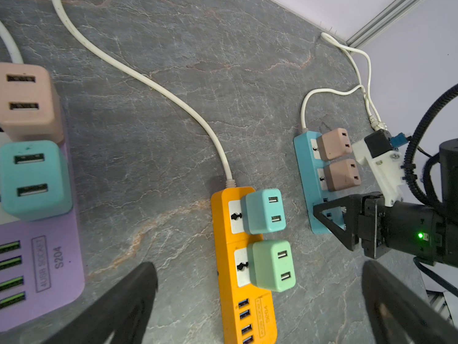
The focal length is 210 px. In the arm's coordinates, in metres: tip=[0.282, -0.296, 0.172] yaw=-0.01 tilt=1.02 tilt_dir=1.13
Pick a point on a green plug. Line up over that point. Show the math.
Green plug: at (271, 266)
Going straight down, the gripper lands at: (164, 265)
Error right in the picture ≈ 0.079 m
Error up in the picture ≈ -0.001 m
Picture right, in the arm's axes = (cos(yaw), sin(yaw)) = (cos(-0.01), sin(-0.01)) = (1.000, -0.010)
Picture up, in the arm's axes = (-sin(yaw), cos(yaw)) = (0.010, 1.000)
Move = error right * picture right + error up * picture up = 0.079 * (1.000, -0.010) + (-0.001) * (0.010, 1.000) = (0.079, -0.002) m
New position = tip + move = (0.282, -0.296) + (0.079, -0.002) = (0.361, -0.298) m
Length of the move = sqrt(0.079^2 + (-0.002)^2) = 0.079 m
Lined up before moving (within 0.02 m)? 0.079 >= 0.02, so no
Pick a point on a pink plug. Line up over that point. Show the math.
Pink plug: at (26, 102)
Going straight down, the gripper lands at: (164, 265)
Error right in the picture ≈ -0.117 m
Error up in the picture ≈ 0.090 m
Picture right, in the arm's axes = (cos(yaw), sin(yaw)) = (cos(-0.01), sin(-0.01)) = (1.000, -0.010)
Picture up, in the arm's axes = (-sin(yaw), cos(yaw)) = (0.010, 1.000)
Move = error right * picture right + error up * picture up = -0.117 * (1.000, -0.010) + 0.090 * (0.010, 1.000) = (-0.116, 0.091) m
New position = tip + move = (0.282, -0.296) + (-0.116, 0.091) = (0.166, -0.205) m
Length of the move = sqrt((-0.116)^2 + 0.091^2) = 0.147 m
Lined up before moving (within 0.02 m)? 0.147 >= 0.02, so no
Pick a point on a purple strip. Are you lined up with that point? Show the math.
Purple strip: at (28, 262)
Going straight down, the gripper lands at: (164, 265)
Error right in the picture ≈ -0.097 m
Error up in the picture ≈ 0.004 m
Picture right, in the arm's axes = (cos(yaw), sin(yaw)) = (cos(-0.01), sin(-0.01)) = (1.000, -0.010)
Picture up, in the arm's axes = (-sin(yaw), cos(yaw)) = (0.010, 1.000)
Move = error right * picture right + error up * picture up = -0.097 * (1.000, -0.010) + 0.004 * (0.010, 1.000) = (-0.097, 0.005) m
New position = tip + move = (0.282, -0.296) + (-0.097, 0.005) = (0.185, -0.291) m
Length of the move = sqrt((-0.097)^2 + 0.005^2) = 0.097 m
Lined up (within 0.02 m)? 0.097 >= 0.02, so no
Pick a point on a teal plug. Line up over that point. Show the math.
Teal plug: at (31, 179)
Going straight down, the gripper lands at: (164, 265)
Error right in the picture ≈ -0.100 m
Error up in the picture ≈ 0.046 m
Picture right, in the arm's axes = (cos(yaw), sin(yaw)) = (cos(-0.01), sin(-0.01)) = (1.000, -0.010)
Picture up, in the arm's axes = (-sin(yaw), cos(yaw)) = (0.010, 1.000)
Move = error right * picture right + error up * picture up = -0.100 * (1.000, -0.010) + 0.046 * (0.010, 1.000) = (-0.100, 0.047) m
New position = tip + move = (0.282, -0.296) + (-0.100, 0.047) = (0.182, -0.249) m
Length of the move = sqrt((-0.100)^2 + 0.047^2) = 0.110 m
Lined up before moving (within 0.02 m)? 0.110 >= 0.02, so no
